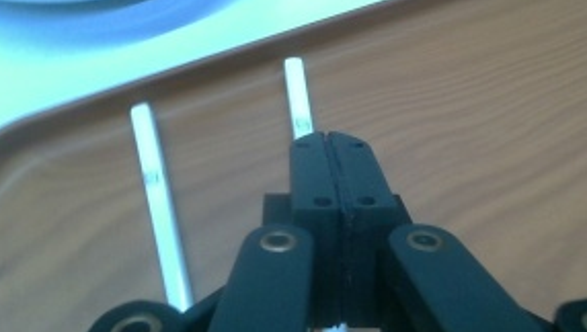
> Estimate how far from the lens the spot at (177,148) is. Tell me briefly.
Maybe 14.9 cm.
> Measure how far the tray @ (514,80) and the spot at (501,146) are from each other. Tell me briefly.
Approximately 3.4 cm.
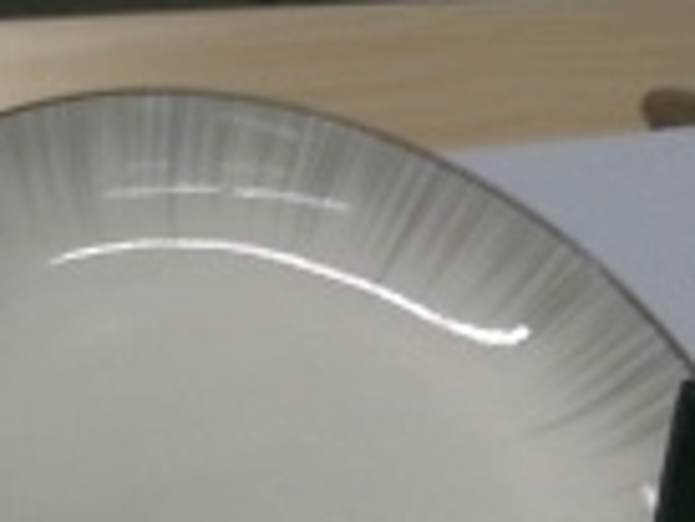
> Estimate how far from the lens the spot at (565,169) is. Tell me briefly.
Maybe 33.3 cm.
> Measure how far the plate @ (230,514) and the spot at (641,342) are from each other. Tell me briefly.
Approximately 9.3 cm.
